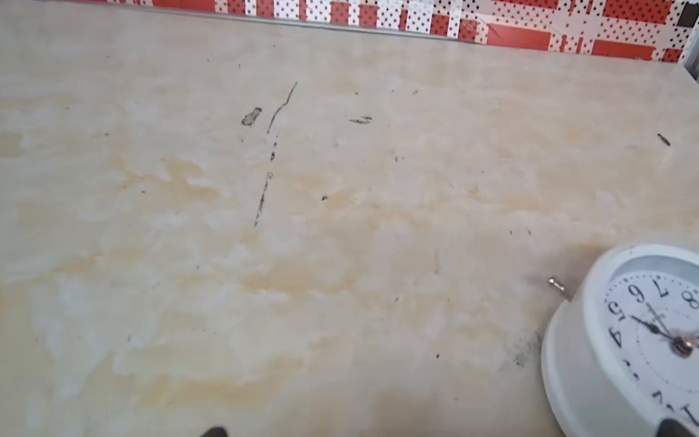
<question>Tell me the distance from the viewpoint to the surface at (490, 145). Tell me briefly.</question>
<answer>About 28.6 cm from the camera.</answer>
<question>Tell me the distance from the viewpoint to the surface at (388, 19). Tell me briefly.</question>
<answer>About 45.9 cm from the camera.</answer>
<question>Tell me the distance from the viewpoint to the white alarm clock near (694, 346). Tell me briefly.</question>
<answer>About 13.3 cm from the camera.</answer>
<question>Tell me the distance from the viewpoint to the surface at (631, 76). Tell me briefly.</question>
<answer>About 34.7 cm from the camera.</answer>
<question>Tell me the distance from the viewpoint to the surface at (368, 429). Tell me briefly.</question>
<answer>About 16.9 cm from the camera.</answer>
